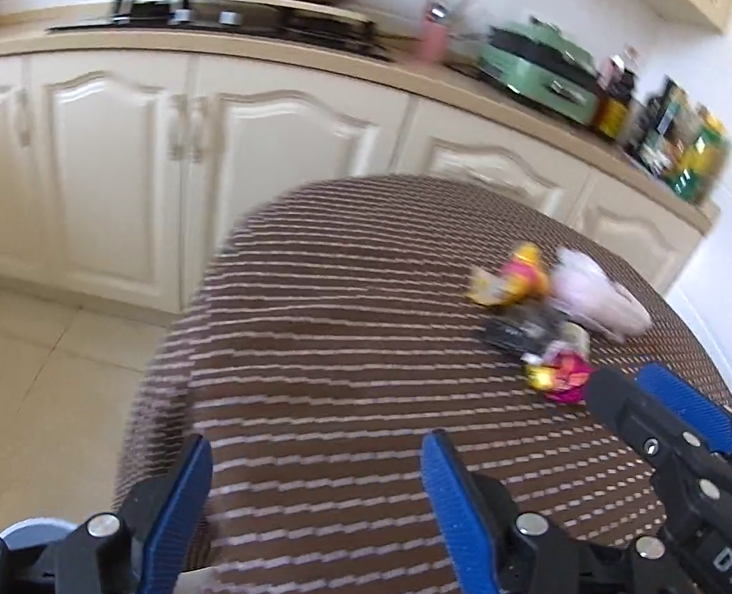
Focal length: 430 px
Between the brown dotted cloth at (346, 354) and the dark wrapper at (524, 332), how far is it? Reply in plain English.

approx 12.0 cm

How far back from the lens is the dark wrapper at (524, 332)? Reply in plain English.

It's 27.1 cm away.

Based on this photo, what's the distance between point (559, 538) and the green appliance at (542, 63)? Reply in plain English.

About 95.9 cm.

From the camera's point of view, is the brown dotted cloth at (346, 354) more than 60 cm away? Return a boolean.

false

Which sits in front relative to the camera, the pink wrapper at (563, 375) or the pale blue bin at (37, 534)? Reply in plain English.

The pink wrapper is the nearer one.

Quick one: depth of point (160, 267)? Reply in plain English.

That's 95.3 cm.

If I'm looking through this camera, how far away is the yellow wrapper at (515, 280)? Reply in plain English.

Close to 32.1 cm.

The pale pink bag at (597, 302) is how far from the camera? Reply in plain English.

It's 32.0 cm away.

